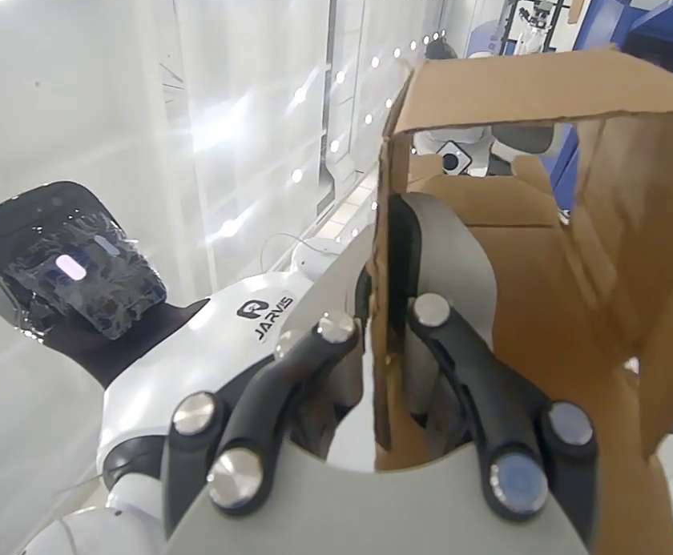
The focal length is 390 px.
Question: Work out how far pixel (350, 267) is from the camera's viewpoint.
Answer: 0.11 m

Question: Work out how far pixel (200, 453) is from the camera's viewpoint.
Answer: 0.07 m

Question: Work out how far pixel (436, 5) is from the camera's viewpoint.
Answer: 6.39 m

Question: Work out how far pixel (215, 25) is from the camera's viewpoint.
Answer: 4.01 m

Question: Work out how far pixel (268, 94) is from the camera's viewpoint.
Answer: 4.89 m

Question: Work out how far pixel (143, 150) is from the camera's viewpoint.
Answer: 3.96 m

